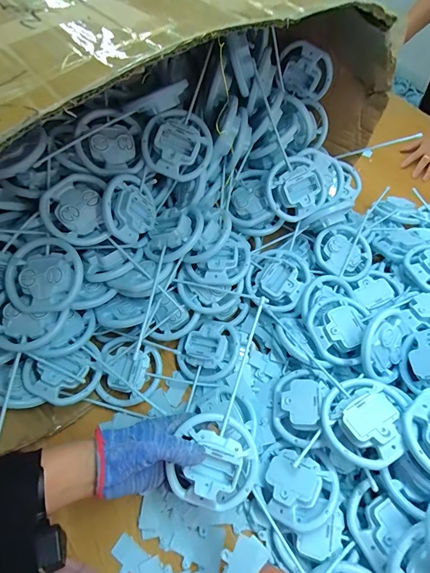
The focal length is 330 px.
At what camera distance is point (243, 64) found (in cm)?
51.2

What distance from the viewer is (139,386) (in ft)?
1.65

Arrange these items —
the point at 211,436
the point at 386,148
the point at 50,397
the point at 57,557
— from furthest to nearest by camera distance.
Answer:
the point at 386,148 > the point at 50,397 > the point at 211,436 > the point at 57,557

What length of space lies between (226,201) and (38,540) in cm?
50.9

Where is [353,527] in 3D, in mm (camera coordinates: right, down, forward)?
(163, 285, 391)

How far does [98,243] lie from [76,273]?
65 millimetres

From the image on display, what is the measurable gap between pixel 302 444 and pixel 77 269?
374 mm

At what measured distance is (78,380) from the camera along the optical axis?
1.516ft

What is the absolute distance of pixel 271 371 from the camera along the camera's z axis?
0.52m

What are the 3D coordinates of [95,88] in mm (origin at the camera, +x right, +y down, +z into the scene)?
(-70, -116, 193)

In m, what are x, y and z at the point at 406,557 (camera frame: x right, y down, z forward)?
(0.202, 0.285, 0.348)

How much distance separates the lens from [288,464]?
424 mm

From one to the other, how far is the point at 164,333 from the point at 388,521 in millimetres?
372

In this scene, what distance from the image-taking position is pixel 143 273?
1.604 ft

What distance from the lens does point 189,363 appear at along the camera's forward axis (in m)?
0.52

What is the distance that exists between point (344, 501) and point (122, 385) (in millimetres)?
336

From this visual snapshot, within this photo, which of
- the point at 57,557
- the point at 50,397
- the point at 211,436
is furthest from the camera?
the point at 50,397

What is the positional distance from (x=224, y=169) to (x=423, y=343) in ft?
1.35

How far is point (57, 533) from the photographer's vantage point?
301 millimetres

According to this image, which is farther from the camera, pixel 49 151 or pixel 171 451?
pixel 49 151

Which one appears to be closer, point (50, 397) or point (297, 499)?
point (297, 499)

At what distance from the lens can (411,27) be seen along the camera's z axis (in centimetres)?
108.4

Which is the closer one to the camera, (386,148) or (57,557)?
(57,557)
